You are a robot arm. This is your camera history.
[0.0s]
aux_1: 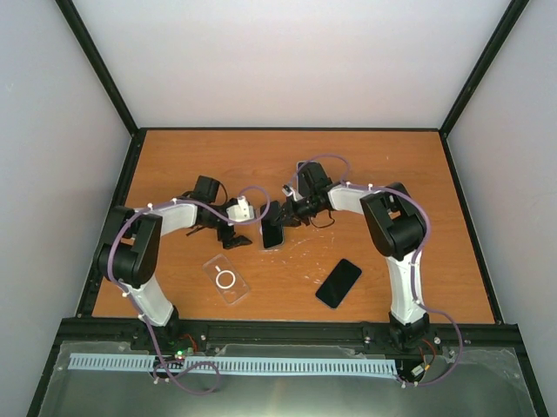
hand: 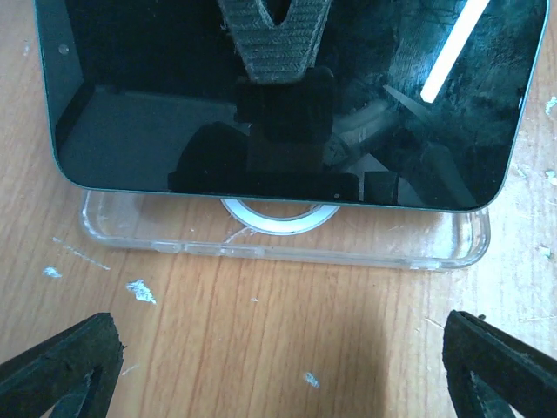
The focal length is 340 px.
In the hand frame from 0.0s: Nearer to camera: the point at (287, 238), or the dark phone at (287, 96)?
dark phone at (287, 96)

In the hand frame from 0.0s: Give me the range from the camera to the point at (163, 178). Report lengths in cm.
11

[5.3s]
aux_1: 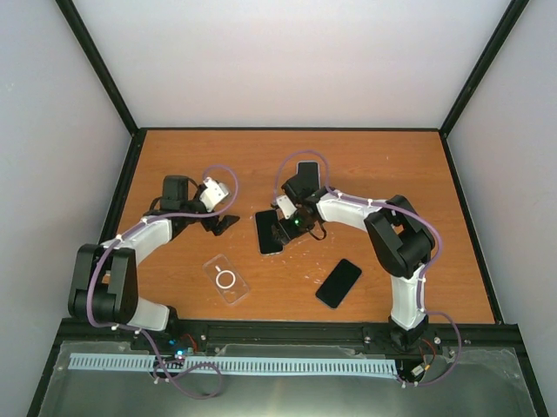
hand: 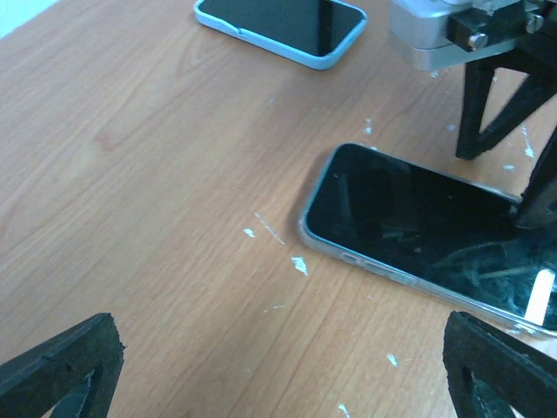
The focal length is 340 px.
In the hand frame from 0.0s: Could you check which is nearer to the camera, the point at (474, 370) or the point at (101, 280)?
point at (474, 370)

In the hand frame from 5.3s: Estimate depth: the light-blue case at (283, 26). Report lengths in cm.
30

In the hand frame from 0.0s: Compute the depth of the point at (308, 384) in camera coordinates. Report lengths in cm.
12

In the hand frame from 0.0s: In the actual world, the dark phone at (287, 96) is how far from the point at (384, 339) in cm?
9

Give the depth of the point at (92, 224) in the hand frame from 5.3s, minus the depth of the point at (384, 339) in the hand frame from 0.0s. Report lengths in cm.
11

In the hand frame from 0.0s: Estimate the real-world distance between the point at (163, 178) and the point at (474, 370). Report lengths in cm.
10

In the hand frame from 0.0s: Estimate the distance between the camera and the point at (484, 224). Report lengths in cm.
13

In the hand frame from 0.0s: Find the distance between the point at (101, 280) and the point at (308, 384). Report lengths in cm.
9

